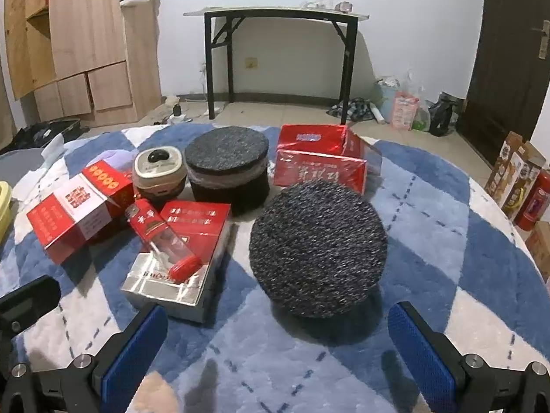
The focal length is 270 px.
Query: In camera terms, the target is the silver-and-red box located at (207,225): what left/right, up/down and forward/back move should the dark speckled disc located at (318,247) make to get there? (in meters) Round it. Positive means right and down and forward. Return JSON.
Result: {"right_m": -0.07, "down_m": -0.01, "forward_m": 0.06}
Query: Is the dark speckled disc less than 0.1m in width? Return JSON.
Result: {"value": true}
